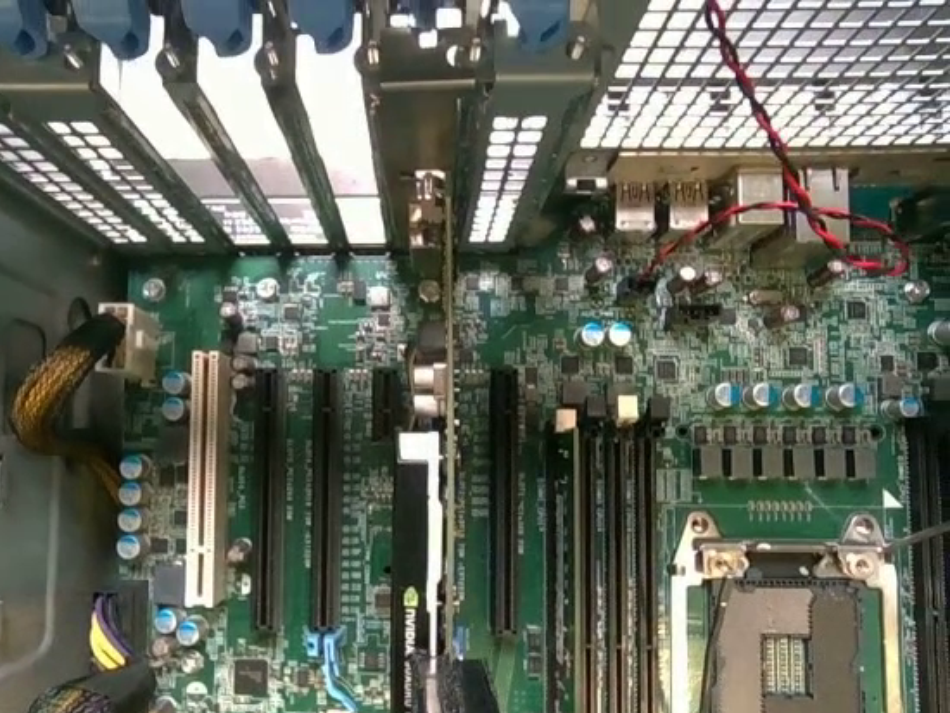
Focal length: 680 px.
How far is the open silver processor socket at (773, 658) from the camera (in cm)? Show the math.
Physical span ~ 7.8 cm
Opposite edges: (671, 658), (900, 658)
Span in the image = 900 - 671 = 229 px
Depth = focal length * physical span / span in the image = 680 * 7.8 / 229 = 23.2 cm
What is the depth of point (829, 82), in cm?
17.1
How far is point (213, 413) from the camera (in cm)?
23.1
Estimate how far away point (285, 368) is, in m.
0.24
